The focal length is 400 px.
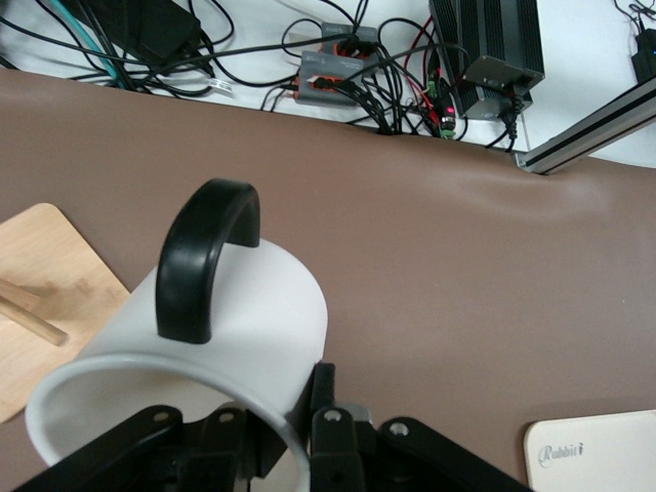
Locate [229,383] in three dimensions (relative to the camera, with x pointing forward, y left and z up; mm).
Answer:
(118, 30, -40)

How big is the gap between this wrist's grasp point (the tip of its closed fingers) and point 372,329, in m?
0.36

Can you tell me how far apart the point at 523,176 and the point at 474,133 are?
113 mm

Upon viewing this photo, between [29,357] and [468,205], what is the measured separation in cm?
59.4

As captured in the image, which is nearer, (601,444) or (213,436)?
(213,436)

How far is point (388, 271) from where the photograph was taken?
551mm

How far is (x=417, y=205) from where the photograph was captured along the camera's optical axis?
59.6 cm

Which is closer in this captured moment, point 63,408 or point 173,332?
point 173,332

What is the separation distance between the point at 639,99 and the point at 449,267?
12.86 inches

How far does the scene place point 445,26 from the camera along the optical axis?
0.69 m

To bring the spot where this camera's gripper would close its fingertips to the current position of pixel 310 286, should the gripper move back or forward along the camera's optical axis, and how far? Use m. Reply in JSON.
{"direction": "forward", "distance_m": 0.020}

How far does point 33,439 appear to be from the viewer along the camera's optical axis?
139mm

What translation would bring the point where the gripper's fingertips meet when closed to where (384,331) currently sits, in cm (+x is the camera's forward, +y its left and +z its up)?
(36.0, -8.1, -4.5)

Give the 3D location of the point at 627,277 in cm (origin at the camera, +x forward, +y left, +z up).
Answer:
(71.7, -54.0, -4.9)

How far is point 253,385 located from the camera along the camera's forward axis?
122mm

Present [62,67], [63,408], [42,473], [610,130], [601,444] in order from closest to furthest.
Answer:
[42,473] → [63,408] → [62,67] → [610,130] → [601,444]

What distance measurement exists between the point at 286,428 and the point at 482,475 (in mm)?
57

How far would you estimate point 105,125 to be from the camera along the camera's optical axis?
46.8cm

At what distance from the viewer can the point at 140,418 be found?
0.11m

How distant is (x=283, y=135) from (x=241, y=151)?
65mm

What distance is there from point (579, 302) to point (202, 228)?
0.71m

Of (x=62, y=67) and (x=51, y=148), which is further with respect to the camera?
(x=62, y=67)

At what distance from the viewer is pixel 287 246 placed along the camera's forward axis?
50.9cm

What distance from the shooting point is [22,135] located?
435mm

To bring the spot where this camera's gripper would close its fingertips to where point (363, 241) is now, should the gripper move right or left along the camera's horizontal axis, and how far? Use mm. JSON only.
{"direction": "right", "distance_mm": 54}

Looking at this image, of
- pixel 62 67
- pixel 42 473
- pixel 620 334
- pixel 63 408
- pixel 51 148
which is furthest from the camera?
pixel 620 334

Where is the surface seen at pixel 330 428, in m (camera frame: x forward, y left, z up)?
(0.112, 0.000, -0.050)
